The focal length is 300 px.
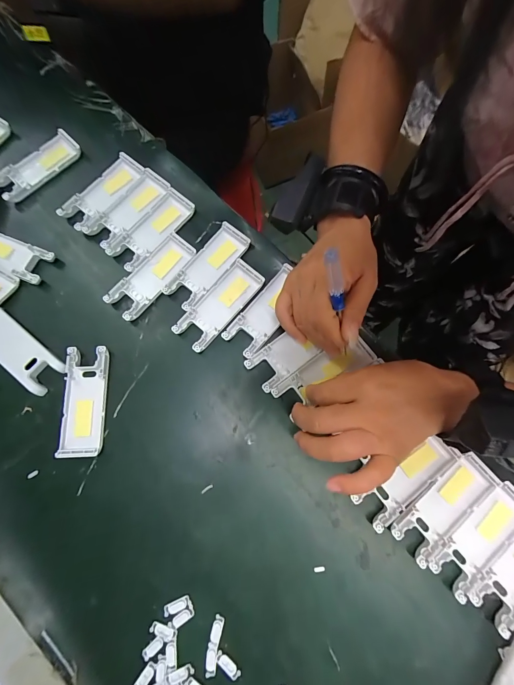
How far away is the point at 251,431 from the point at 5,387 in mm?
254

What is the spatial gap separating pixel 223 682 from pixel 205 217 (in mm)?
439

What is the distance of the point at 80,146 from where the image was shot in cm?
37.0

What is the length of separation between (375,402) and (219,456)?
15.9cm

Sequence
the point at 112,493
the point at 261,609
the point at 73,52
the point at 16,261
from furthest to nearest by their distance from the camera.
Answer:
the point at 73,52 > the point at 16,261 > the point at 112,493 > the point at 261,609

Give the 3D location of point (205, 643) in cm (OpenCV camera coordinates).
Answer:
(-4.4, 25.8, 26.1)

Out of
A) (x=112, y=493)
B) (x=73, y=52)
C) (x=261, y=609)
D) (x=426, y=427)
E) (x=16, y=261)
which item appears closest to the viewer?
(x=426, y=427)

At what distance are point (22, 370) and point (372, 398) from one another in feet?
1.079

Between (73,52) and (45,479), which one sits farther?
(73,52)

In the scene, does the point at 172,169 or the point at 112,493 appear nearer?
the point at 112,493

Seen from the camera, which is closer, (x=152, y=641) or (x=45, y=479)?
(x=152, y=641)

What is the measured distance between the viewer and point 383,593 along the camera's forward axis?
27.2 cm

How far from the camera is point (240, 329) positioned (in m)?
0.322

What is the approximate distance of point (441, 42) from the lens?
277mm

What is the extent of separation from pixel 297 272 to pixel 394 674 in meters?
0.353

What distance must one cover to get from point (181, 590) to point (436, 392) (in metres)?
0.277

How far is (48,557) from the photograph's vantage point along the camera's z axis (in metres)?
0.270

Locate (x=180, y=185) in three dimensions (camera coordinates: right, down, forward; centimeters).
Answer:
(-8.7, -17.9, 34.7)

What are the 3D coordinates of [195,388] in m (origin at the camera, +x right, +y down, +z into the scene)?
(-0.064, 0.048, 0.313)

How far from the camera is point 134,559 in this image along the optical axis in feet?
0.898

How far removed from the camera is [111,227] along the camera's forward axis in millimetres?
349

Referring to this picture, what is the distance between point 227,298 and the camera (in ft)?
1.083

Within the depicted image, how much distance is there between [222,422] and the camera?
306mm
